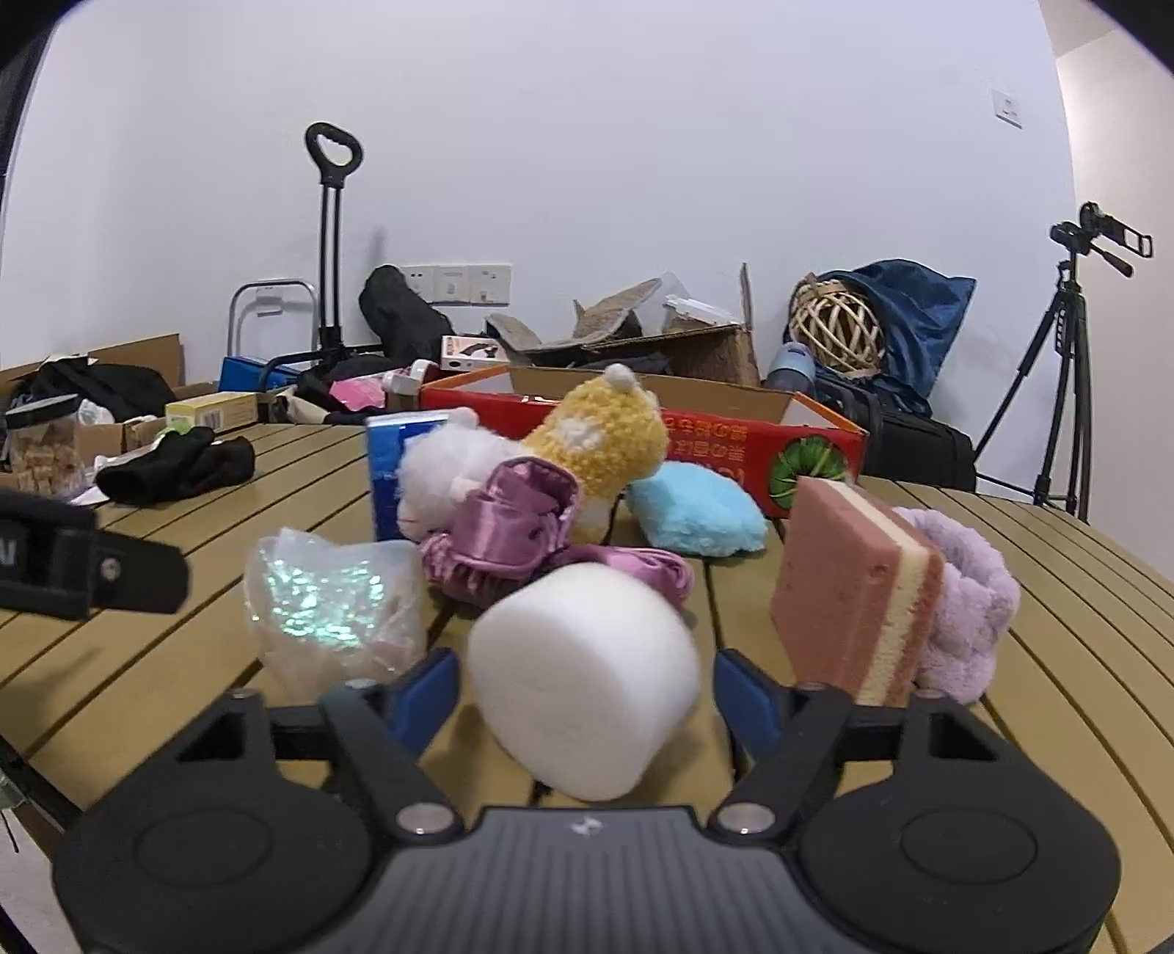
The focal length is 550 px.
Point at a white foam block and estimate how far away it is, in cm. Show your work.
Position in the image: (585, 671)
Edges: (508, 597), (660, 748)
Size in pixels = √((660 - 508)² + (748 - 597)²) = 214 px
Physical size ≈ 5.3 cm
Distance = focal length · physical size / size in pixels = 550 · 5.3 / 214 = 13.6 cm
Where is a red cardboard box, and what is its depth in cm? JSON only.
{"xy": [764, 439], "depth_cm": 36.0}
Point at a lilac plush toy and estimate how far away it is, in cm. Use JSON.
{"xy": [980, 591], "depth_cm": 16.8}
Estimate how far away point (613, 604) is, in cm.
12.8
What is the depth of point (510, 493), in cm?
19.5
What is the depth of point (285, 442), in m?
0.520
